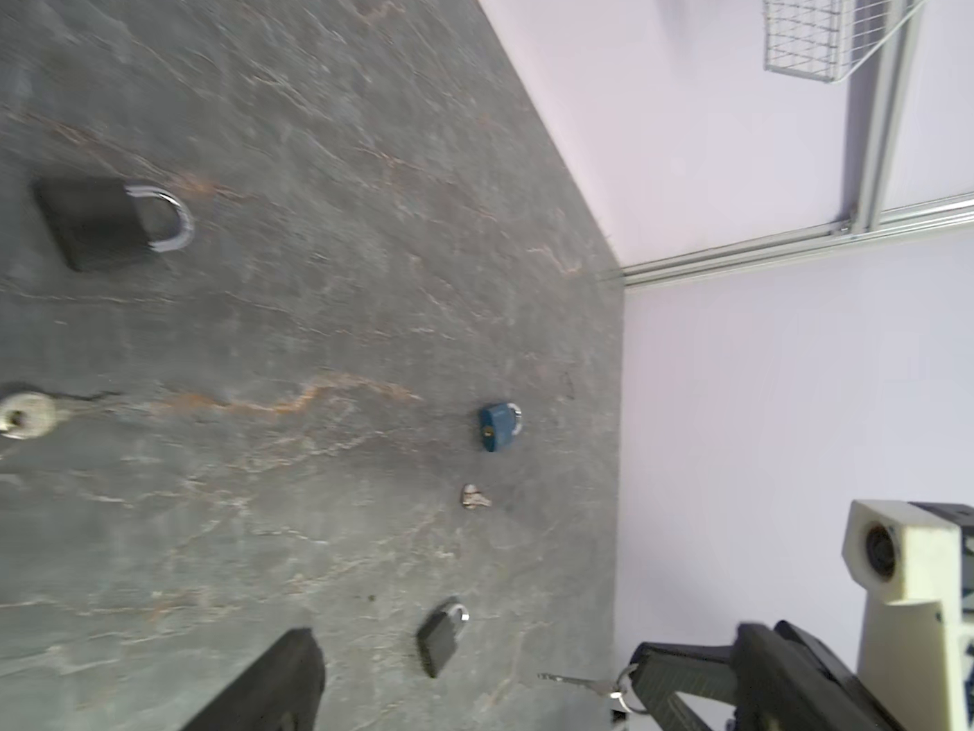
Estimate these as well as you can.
Query: The dark-bodied padlock at (89, 207) is fixed. To meet it, should the blue padlock at (501, 417) go farther from the camera or closer to the camera? Choose one of those two.
A: farther B: closer
Result: B
Query: To line up with the gripper, should the dark-bodied padlock at (89, 207) travel right or left across the picture?
A: left B: right
Result: B
Query: In this wrist-camera shot, is the blue padlock at (501, 417) to the right or the left of the dark-bodied padlock at (89, 207)?
A: right B: left
Result: A
Query: Quick one: in the image, is the blue padlock at (501, 417) down or up from the dark-bodied padlock at (89, 207)?
A: up B: down
Result: B
